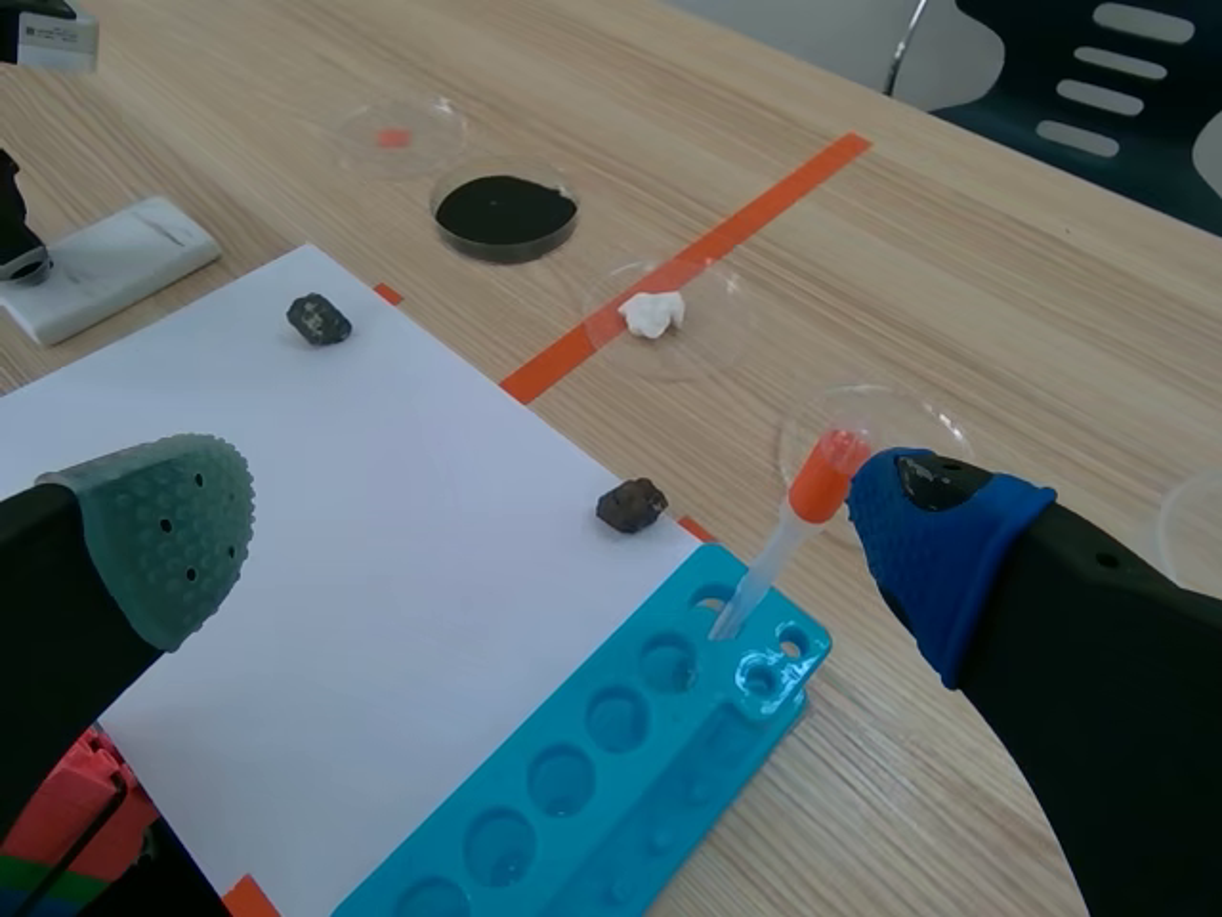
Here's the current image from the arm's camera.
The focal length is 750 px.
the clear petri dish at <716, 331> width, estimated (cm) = 9.0
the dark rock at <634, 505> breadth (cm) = 2.6
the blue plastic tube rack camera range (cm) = 23.3
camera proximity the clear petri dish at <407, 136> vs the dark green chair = clear petri dish
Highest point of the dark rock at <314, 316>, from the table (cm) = 2.3
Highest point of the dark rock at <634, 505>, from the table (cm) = 2.0
